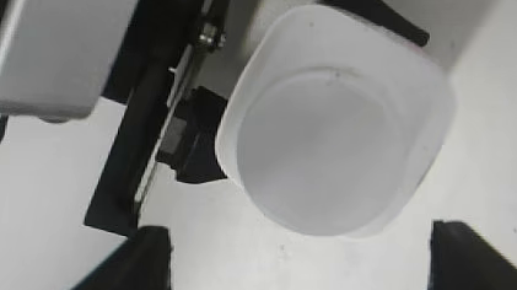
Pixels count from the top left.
Ignoring left-right and up-down, how far ahead of the fingers along the tool axis is the cap seen at <317, 146>? Answer in millimeters.
18
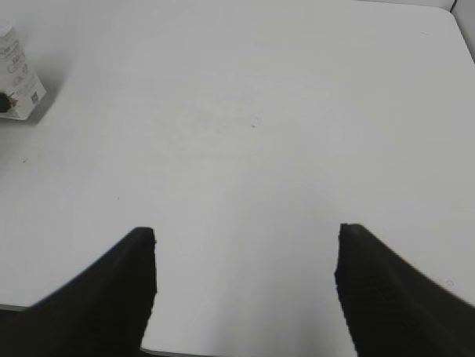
Ignoring left-right and up-down, how far ahead of the fingers along the tool axis is the bottle seen at <17, 74>? Answer in millimeters.
307
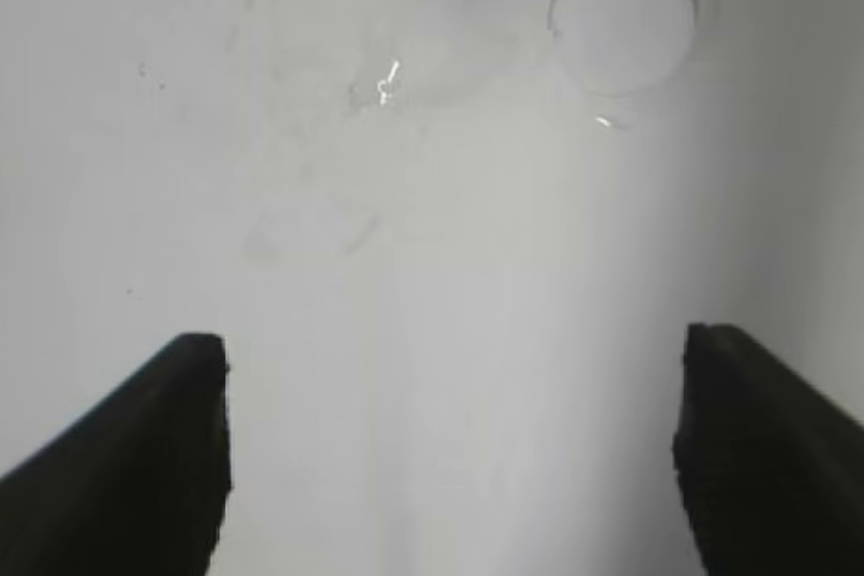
Ignoring left-right and up-down, how far ahead of the fingers along the tool axis is the cap seen at <624, 25>? Answer in millimeters.
148
